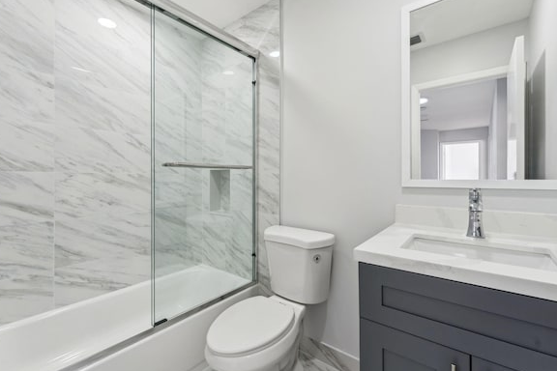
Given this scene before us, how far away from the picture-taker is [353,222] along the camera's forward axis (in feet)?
5.00

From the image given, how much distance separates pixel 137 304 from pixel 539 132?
2353 millimetres

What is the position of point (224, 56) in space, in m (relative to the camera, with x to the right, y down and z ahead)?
(-0.34, -0.83, 1.73)

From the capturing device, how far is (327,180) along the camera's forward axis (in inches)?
63.7

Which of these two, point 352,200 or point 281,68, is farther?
point 281,68

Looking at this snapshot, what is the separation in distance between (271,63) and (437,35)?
101 cm

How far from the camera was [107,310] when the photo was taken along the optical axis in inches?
66.9

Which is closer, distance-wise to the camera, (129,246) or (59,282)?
(59,282)

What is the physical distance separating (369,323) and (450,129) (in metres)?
0.94

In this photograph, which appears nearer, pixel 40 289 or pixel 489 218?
pixel 489 218

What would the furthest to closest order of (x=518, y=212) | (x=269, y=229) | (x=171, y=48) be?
1. (x=269, y=229)
2. (x=171, y=48)
3. (x=518, y=212)

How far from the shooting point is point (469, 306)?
0.75 metres

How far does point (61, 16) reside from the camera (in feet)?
5.04

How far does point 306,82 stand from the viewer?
5.58ft

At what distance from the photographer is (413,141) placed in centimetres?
133

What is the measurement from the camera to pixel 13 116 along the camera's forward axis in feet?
4.55

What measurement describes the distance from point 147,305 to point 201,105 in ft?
4.59

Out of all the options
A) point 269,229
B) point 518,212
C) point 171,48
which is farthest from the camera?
point 269,229

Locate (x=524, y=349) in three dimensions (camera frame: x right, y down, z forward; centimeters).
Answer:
(62, 41, 68)

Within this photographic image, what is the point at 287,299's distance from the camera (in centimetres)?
158

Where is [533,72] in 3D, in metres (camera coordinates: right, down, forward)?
(1.01, -0.45, 1.07)

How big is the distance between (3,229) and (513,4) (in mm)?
2551

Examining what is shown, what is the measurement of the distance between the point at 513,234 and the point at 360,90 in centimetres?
96
